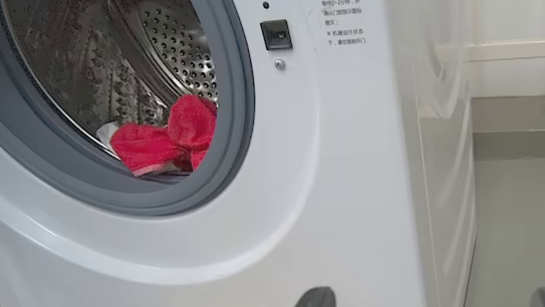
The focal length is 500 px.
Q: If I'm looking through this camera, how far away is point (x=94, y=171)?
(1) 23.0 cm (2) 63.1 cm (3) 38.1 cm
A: 2
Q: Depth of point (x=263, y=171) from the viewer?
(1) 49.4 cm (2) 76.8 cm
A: 1
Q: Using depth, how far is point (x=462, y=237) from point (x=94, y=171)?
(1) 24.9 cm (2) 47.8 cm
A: 2
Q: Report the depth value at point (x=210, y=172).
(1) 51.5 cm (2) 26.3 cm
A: 1
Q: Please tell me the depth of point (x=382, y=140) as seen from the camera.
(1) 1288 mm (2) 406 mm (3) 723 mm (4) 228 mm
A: 2
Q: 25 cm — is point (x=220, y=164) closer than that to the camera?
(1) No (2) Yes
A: 1
